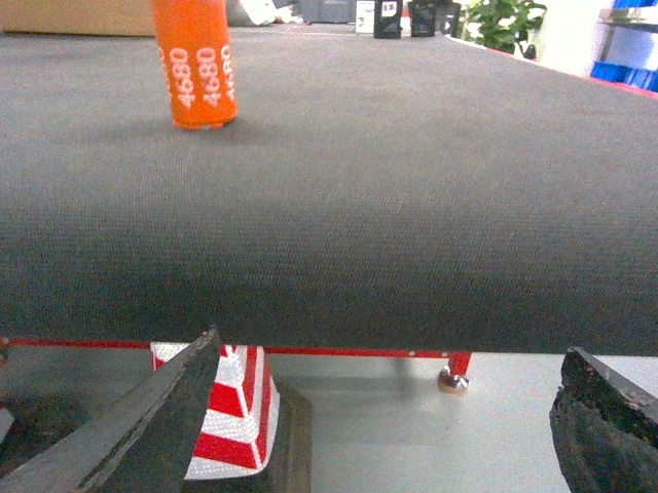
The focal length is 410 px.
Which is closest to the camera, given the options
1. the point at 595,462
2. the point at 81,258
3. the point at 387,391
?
the point at 595,462

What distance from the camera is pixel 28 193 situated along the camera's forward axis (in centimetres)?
19.3

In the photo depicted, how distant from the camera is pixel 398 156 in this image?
242 mm

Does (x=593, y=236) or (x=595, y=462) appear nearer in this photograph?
(x=595, y=462)

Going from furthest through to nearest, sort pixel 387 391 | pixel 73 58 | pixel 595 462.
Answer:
1. pixel 387 391
2. pixel 73 58
3. pixel 595 462

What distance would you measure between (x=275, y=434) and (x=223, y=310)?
2.415ft

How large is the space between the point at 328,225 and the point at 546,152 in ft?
0.52

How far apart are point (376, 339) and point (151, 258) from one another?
0.11 meters

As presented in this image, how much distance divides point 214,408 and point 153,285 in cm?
56.2

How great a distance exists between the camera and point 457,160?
23.8 centimetres

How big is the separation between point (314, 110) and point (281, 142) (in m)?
0.09

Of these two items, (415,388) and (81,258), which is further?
(415,388)

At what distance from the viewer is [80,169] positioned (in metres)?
0.22

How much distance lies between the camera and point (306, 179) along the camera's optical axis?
21.0 cm

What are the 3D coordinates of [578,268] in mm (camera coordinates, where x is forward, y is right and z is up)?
(187, 110, -5)

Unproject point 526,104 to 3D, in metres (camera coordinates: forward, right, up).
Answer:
(0.381, 0.177, 0.142)

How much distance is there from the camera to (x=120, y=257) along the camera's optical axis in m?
0.18

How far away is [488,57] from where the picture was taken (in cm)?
75.2

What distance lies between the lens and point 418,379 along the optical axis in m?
1.09

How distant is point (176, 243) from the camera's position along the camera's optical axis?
18.2cm

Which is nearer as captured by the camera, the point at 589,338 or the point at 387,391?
the point at 589,338

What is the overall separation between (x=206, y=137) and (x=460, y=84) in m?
0.32

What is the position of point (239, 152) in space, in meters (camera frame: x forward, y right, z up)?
(0.242, -0.057, 0.061)
